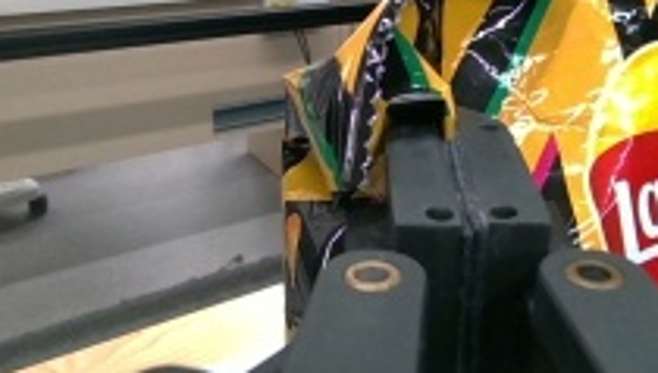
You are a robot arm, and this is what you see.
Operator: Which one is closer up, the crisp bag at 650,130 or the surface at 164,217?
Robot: the crisp bag at 650,130
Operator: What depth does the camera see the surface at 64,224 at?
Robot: roughly 188 centimeters
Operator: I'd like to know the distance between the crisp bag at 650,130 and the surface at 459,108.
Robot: roughly 3 centimeters
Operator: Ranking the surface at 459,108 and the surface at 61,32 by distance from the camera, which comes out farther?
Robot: the surface at 61,32
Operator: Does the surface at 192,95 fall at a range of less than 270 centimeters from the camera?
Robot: yep
